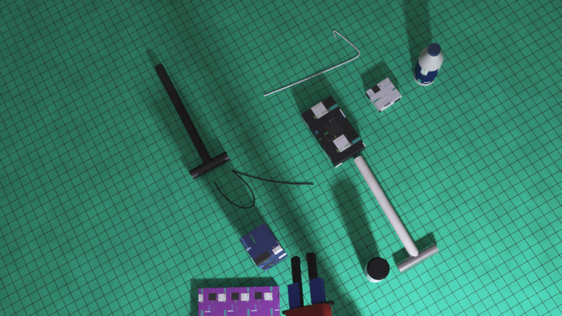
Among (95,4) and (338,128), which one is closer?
(338,128)

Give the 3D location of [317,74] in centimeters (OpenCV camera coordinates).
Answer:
(9.9, -22.9, 170.3)

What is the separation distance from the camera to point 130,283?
1.612 m

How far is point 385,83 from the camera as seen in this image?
165.6cm

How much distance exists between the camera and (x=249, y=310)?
1.551 m

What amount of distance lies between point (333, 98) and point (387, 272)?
48.2cm

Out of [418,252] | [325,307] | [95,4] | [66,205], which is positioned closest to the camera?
[325,307]

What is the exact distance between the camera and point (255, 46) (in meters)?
1.741

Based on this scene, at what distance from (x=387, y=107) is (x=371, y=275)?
475mm

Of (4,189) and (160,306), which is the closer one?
(160,306)

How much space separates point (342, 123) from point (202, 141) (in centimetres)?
37.7

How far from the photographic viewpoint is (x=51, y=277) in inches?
64.27

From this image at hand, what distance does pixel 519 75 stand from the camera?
1660mm

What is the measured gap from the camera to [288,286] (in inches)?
47.55

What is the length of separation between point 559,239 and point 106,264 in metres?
1.155

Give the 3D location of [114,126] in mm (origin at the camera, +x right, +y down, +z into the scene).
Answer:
(-461, -88, 1719)

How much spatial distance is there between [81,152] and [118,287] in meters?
0.385

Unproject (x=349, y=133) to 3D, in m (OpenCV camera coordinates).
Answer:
(0.177, -0.064, 1.618)

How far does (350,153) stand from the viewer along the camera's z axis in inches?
63.17

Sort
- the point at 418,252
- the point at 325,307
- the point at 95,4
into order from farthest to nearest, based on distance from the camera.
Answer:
the point at 95,4, the point at 418,252, the point at 325,307

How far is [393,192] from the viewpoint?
5.291ft

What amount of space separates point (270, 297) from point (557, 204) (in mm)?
760
